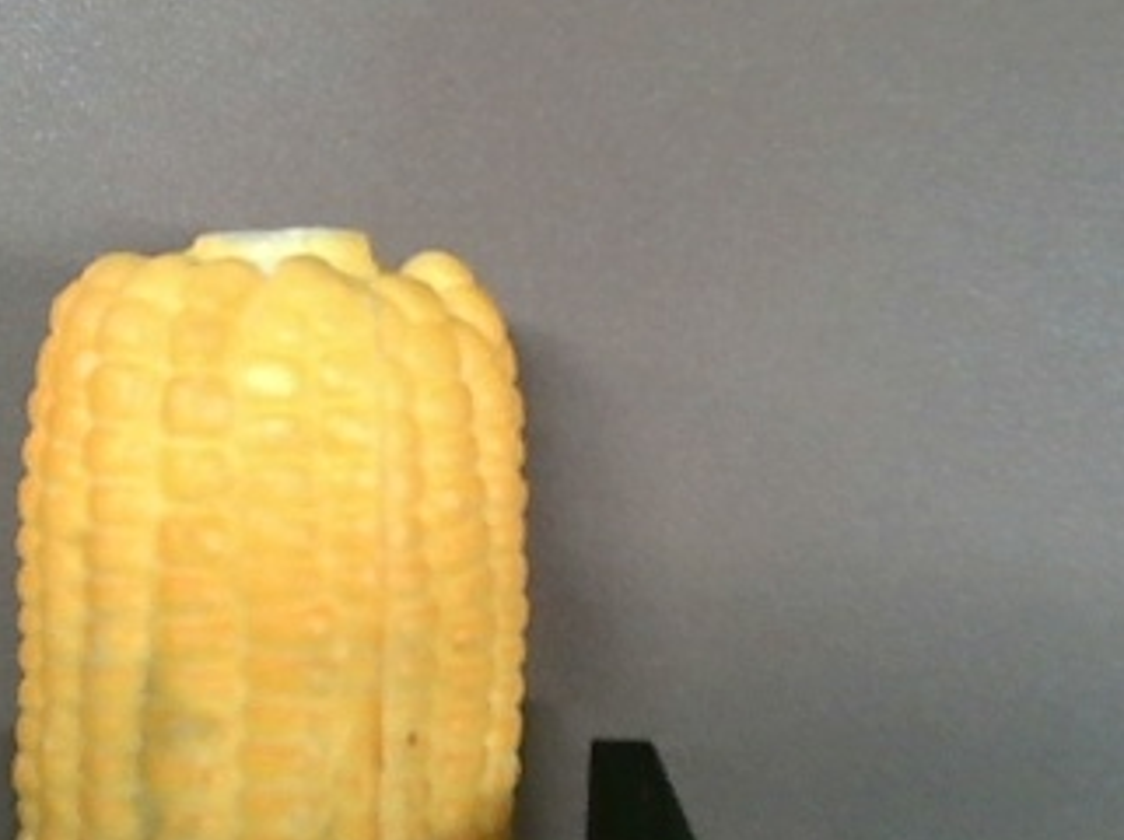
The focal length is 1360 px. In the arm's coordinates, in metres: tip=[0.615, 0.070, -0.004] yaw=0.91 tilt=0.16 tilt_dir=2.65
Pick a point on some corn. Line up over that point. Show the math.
Corn: at (271, 544)
Going straight down, the gripper lands at: (294, 795)
Error right in the image ≈ 0.003 m
Error up in the image ≈ 0.037 m
Image right, in the arm's axes = (cos(yaw), sin(yaw)) = (cos(0.91), sin(0.91)) = (0.614, 0.790)
Image up, in the arm's axes = (-sin(yaw), cos(yaw)) = (-0.790, 0.614)
Move = error right · image right + error up · image up = 0.003 · (0.614, 0.790) + 0.037 · (-0.790, 0.614) = (-0.027, 0.025) m
Goal = tip + move = (0.615, 0.070) + (-0.027, 0.025) = (0.588, 0.095) m
Distance to move = √((-0.027)² + 0.025²) = 0.037 m
Lined up before the move (within 0.02 m)? 0.037 ≥ 0.02, so no
